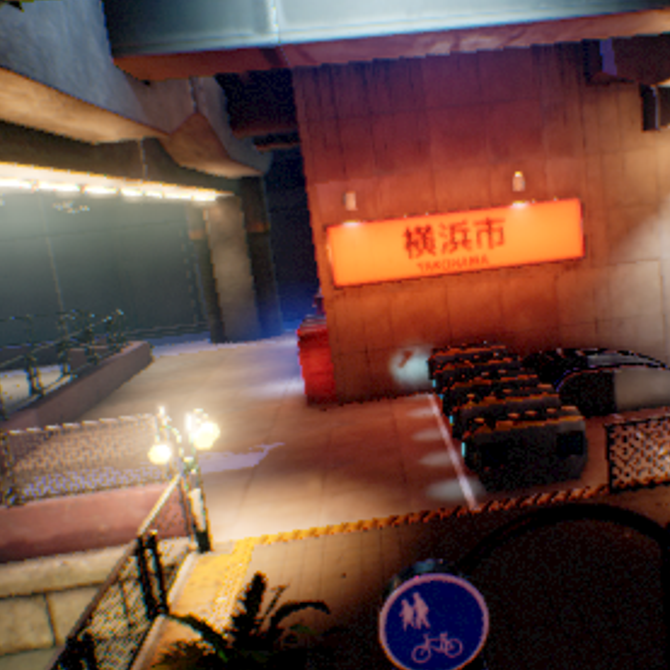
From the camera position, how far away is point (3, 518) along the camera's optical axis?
43.8 feet

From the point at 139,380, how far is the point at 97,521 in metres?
15.7

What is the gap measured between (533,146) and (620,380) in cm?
701

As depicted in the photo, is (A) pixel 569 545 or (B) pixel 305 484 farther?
(B) pixel 305 484

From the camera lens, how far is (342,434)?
59.3 feet

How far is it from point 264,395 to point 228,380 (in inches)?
130

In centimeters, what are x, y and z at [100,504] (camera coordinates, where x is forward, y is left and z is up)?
(1327, 367, -275)

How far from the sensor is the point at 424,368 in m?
20.8

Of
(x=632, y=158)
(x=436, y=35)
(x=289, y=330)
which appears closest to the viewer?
(x=436, y=35)

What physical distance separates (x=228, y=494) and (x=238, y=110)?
12.7m

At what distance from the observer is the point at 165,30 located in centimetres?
1238

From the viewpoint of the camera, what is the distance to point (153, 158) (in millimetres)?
20026

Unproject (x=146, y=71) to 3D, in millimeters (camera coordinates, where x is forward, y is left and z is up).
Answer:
(13534, 2991, 4371)

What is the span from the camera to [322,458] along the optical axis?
650 inches

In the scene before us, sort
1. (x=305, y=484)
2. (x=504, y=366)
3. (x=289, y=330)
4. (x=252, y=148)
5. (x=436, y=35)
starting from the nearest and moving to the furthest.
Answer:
(x=436, y=35) < (x=305, y=484) < (x=504, y=366) < (x=252, y=148) < (x=289, y=330)

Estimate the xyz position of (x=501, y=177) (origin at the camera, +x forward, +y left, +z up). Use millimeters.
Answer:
(19945, -4487, 4141)

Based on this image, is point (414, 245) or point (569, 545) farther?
point (414, 245)

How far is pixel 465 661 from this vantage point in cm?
385

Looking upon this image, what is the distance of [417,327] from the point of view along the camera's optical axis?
2064cm

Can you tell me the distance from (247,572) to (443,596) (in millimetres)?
8349

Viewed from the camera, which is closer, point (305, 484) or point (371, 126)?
point (305, 484)

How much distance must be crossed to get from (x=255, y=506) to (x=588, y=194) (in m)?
12.1

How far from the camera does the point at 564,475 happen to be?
514 inches
